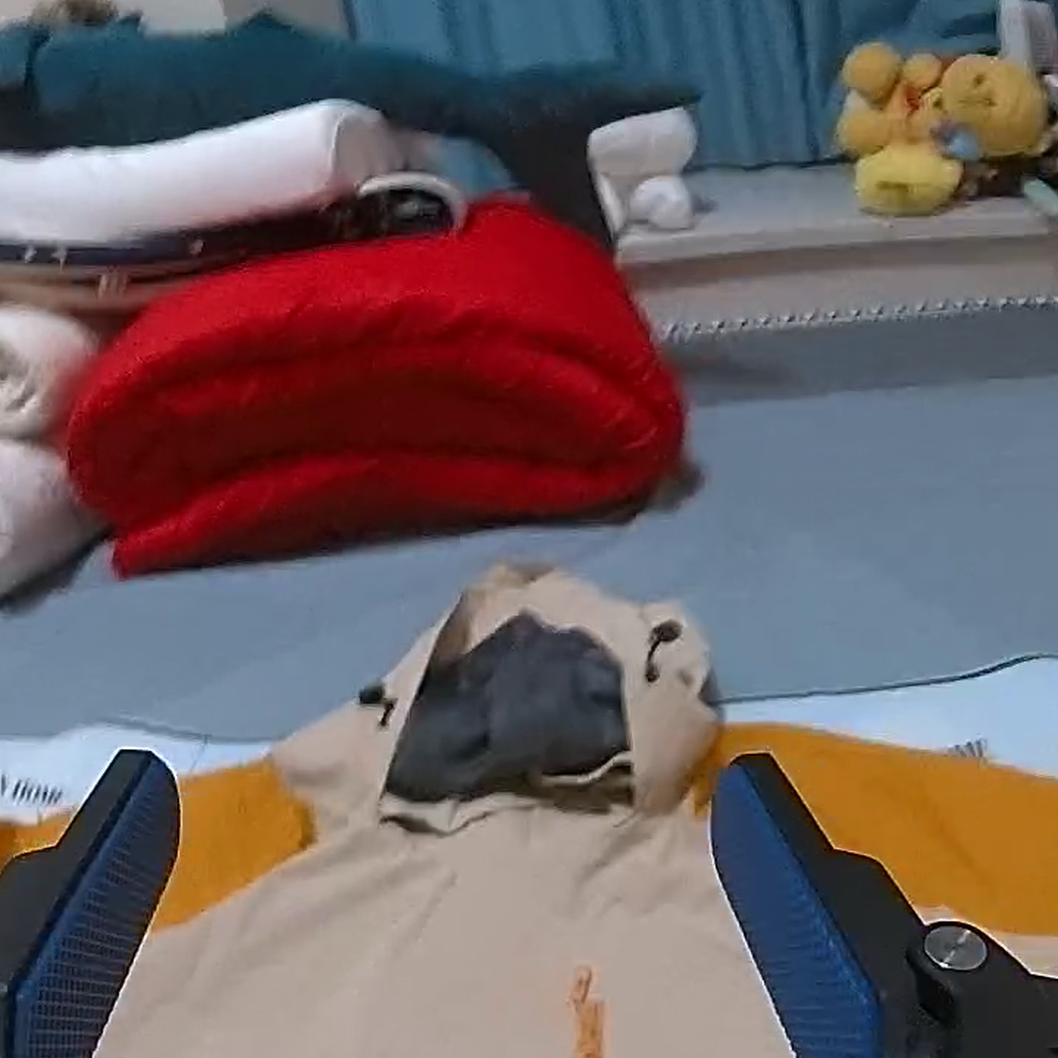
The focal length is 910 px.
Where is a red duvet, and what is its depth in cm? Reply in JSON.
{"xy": [481, 375], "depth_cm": 71.9}
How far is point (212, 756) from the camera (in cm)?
59.7
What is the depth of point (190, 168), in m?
0.795
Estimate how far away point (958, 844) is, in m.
0.383
